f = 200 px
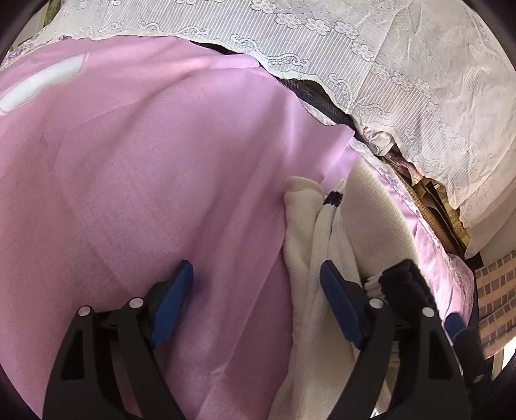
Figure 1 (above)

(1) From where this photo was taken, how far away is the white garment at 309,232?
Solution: 14.4cm
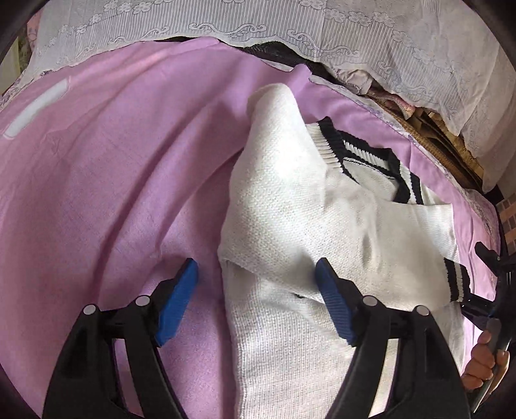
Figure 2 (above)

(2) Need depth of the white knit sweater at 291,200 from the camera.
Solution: 12.6cm
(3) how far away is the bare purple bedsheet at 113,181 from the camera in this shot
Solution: 11.5cm
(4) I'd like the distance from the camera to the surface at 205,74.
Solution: 22.4cm
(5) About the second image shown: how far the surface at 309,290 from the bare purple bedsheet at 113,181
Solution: 15.1cm
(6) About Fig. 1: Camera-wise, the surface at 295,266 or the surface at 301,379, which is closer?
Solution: The surface at 301,379
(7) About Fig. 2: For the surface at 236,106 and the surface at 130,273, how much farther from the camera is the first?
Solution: 10.6cm
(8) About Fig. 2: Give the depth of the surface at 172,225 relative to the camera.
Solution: 11.6cm
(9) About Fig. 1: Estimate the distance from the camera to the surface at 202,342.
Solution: 8.4cm
